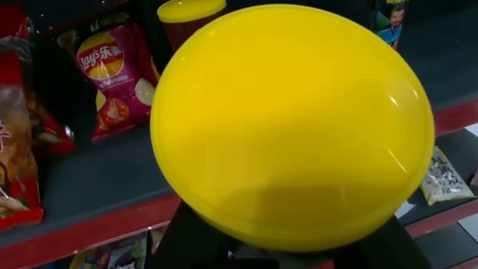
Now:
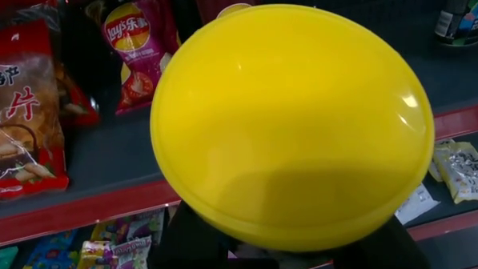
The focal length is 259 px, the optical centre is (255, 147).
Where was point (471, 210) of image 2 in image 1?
[447, 209]
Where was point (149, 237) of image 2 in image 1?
[132, 264]
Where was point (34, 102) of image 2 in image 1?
[4, 134]
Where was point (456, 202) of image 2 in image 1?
[430, 203]
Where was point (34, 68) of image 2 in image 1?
[5, 99]
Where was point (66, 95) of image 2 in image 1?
[38, 125]
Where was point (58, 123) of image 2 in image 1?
[30, 154]
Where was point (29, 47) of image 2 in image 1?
[0, 79]
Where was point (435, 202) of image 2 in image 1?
[411, 206]
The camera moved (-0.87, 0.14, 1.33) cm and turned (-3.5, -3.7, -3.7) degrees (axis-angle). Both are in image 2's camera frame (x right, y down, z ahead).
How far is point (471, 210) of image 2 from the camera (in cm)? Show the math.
In image 1: (447, 209)
Lens distortion: small
With the camera's turn undone = (447, 209) rotated by (3.5, 3.7, 3.7) degrees = (467, 208)
Parallax in x = 467 - 471 = -4 px, too small to triangulate
Estimated depth ≈ 67.7 cm
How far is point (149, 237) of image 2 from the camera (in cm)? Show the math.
In image 1: (132, 264)
Lens distortion: small
With the camera's turn undone = (132, 264) rotated by (3.5, 3.7, 3.7) degrees = (148, 235)
Parallax in y = 235 - 237 = -2 px, too small to triangulate
Estimated depth ≈ 70.4 cm
